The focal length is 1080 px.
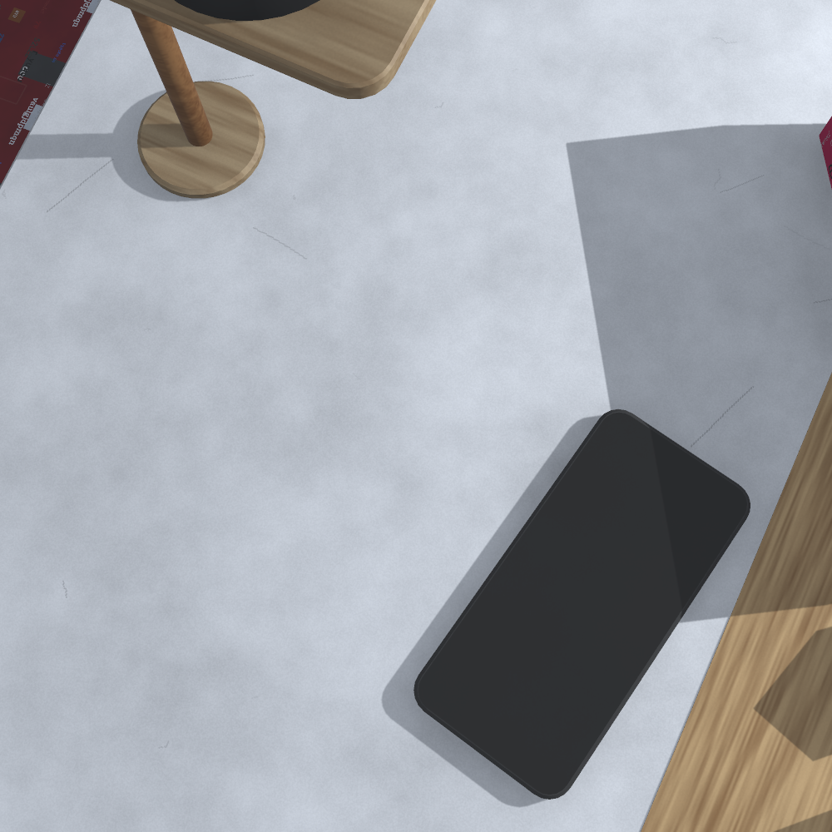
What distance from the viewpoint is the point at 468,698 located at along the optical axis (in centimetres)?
45.0

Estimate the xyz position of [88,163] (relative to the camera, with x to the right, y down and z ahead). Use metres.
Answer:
(-0.161, -0.124, 0.528)

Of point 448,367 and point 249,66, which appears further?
point 249,66

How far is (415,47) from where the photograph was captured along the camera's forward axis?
54.2 cm

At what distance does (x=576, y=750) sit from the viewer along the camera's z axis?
44.4 cm

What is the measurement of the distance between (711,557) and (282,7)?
0.29 meters

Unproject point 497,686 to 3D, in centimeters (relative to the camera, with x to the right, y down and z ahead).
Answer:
(3.4, 11.4, 45.1)

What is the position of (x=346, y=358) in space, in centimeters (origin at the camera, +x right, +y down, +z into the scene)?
(-3.2, -2.7, 49.9)

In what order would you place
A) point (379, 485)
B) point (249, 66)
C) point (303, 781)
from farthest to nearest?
point (249, 66), point (379, 485), point (303, 781)

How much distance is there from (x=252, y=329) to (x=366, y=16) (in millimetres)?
206

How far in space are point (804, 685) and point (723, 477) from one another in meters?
0.09

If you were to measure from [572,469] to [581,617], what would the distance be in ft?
0.21

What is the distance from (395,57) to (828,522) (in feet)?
0.94

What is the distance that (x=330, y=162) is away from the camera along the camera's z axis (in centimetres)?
52.6

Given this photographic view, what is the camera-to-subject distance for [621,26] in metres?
0.54

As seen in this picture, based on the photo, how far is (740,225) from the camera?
51.3 cm

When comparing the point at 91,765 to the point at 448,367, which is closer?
the point at 91,765

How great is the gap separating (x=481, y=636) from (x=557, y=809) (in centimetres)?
7.7

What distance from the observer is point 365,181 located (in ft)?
1.72

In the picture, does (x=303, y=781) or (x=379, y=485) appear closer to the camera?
(x=303, y=781)

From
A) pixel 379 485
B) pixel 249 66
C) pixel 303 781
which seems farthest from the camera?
pixel 249 66

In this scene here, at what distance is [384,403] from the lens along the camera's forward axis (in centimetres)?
49.3

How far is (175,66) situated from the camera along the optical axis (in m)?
0.46
